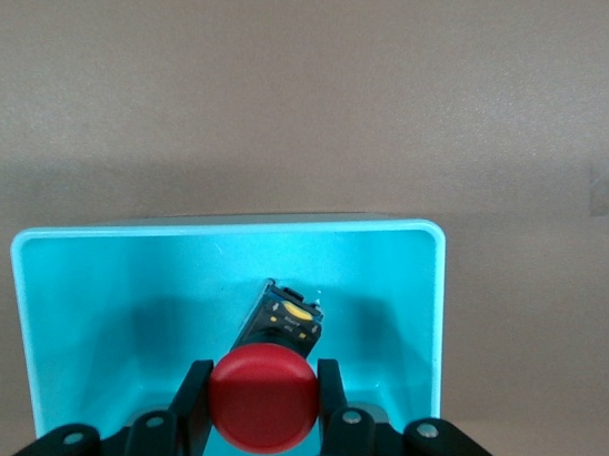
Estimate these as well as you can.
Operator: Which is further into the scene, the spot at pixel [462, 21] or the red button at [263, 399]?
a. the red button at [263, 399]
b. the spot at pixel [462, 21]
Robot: b.
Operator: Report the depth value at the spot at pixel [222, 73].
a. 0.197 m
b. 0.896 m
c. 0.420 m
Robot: a.
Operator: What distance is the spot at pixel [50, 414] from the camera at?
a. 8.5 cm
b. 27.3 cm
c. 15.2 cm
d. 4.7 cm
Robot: c.
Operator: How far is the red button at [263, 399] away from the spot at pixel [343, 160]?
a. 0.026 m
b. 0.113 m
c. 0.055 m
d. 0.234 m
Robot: b.
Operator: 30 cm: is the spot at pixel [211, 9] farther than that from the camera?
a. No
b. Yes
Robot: a.
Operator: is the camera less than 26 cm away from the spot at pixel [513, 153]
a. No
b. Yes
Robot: b.
